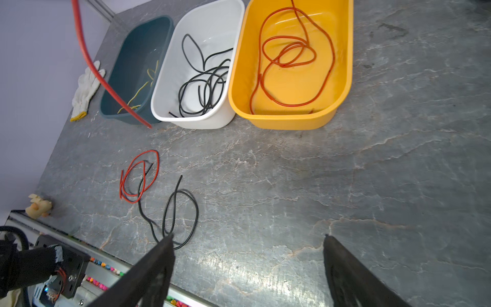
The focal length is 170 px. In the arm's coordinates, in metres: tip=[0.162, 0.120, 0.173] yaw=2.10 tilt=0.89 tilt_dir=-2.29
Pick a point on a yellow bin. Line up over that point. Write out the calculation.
Yellow bin: pixel (294, 84)
Where the gripper would land: (289, 227)
Gap right in the picture: about 0.028 m
Gap up in the picture: about 0.212 m
Picture right, in the arm's axes = (cos(yaw), sin(yaw)) = (cos(2.10), sin(2.10)) = (-0.505, 0.863)
Picture up, in the arm's axes = (-sin(yaw), cos(yaw)) = (-0.863, -0.505)
Move = gap right * picture right + gap up * picture up = 0.028 * (-0.505, 0.863) + 0.212 * (-0.863, -0.505) = (-0.197, -0.083) m
Goal = tip + move = (0.162, 0.120) + (-0.197, -0.083) = (-0.035, 0.037) m
Length of the move = sqrt((-0.197)^2 + (-0.083)^2) = 0.214 m
Lined up before moving (within 0.02 m)? 0.214 >= 0.02, so no
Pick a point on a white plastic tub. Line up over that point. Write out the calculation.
White plastic tub: pixel (212, 22)
Where the gripper would land: (289, 227)
Gap right in the picture: about -0.126 m
Gap up in the picture: about 0.387 m
Picture right, in the arm's axes = (cos(yaw), sin(yaw)) = (cos(2.10), sin(2.10)) = (-0.505, 0.863)
Picture up, in the arm's axes = (-sin(yaw), cos(yaw)) = (-0.863, -0.505)
Move = gap right * picture right + gap up * picture up = -0.126 * (-0.505, 0.863) + 0.387 * (-0.863, -0.505) = (-0.270, -0.304) m
Goal = tip + move = (0.162, 0.120) + (-0.270, -0.304) = (-0.108, -0.184) m
Length of the move = sqrt((-0.270)^2 + (-0.304)^2) = 0.407 m
Lined up before moving (within 0.02 m)? 0.407 >= 0.02, so no
